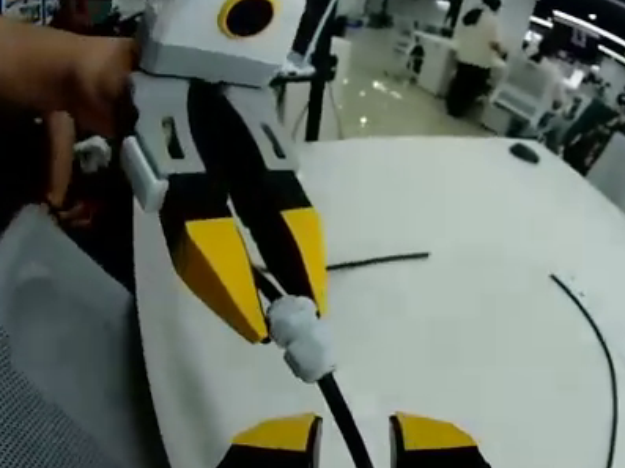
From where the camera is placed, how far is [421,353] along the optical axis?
318 millimetres

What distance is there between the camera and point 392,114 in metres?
3.127

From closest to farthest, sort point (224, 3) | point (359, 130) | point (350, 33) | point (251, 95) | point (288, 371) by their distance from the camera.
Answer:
point (224, 3)
point (251, 95)
point (288, 371)
point (359, 130)
point (350, 33)

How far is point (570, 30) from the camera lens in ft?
7.224

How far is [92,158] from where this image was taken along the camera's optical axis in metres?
0.918

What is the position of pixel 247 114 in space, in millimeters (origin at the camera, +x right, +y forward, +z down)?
(-31, 147, -56)

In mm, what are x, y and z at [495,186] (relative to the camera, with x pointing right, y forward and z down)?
(382, 624, -106)

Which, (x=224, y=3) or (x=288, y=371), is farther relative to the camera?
(x=288, y=371)

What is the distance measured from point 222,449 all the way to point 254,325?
7.71 inches

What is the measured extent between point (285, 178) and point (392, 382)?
0.240 m

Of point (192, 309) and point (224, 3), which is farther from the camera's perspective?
point (192, 309)

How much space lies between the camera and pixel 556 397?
0.274 metres

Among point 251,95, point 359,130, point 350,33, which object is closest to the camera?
point 251,95

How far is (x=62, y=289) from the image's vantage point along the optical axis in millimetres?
234

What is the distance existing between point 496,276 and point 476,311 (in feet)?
0.281

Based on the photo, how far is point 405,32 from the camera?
13.764ft

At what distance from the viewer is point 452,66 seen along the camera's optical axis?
3410mm

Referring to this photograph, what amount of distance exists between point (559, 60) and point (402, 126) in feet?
6.350

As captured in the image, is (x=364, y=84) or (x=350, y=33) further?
(x=350, y=33)

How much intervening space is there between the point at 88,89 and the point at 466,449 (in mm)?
228

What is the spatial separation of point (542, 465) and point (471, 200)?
1.508 ft

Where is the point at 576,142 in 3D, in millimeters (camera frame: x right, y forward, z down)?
(2033, 1928, -764)

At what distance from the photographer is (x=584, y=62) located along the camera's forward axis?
7.583 feet
